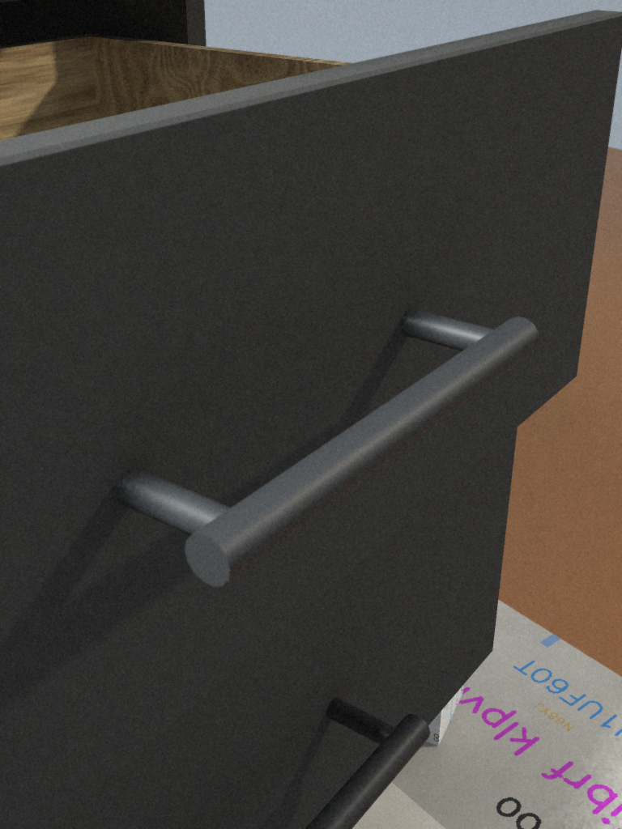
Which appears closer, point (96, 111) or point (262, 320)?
point (262, 320)

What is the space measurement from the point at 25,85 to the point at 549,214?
0.265m

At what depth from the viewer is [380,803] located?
0.637m

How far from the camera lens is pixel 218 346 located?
21.9cm

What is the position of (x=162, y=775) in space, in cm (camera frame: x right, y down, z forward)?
(-4.3, 10.4, 29.1)

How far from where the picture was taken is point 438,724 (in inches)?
26.42

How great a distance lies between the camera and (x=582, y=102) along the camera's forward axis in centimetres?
34.5

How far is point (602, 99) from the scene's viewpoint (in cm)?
35.9

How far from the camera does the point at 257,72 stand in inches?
17.57

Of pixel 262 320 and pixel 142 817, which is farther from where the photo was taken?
pixel 142 817

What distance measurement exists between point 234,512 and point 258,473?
0.057 m

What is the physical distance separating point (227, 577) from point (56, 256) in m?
0.064

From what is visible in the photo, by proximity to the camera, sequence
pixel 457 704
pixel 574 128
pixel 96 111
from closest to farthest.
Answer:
pixel 574 128 < pixel 96 111 < pixel 457 704

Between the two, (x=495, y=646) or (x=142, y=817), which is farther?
(x=495, y=646)

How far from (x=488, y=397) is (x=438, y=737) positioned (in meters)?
0.395

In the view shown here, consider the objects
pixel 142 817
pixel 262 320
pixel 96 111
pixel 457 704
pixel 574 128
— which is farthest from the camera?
pixel 457 704

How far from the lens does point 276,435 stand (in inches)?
9.74

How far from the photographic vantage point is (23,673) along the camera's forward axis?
19.8 centimetres

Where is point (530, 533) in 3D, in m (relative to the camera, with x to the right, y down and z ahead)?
(0.443, 0.241, 2.038)

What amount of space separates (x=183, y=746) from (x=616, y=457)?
214.6 cm

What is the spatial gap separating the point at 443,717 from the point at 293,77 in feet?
1.751

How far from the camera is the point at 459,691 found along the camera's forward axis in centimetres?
71.1

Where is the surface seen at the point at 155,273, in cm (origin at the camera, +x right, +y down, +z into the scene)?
(-3.0, -2.7, 19.7)
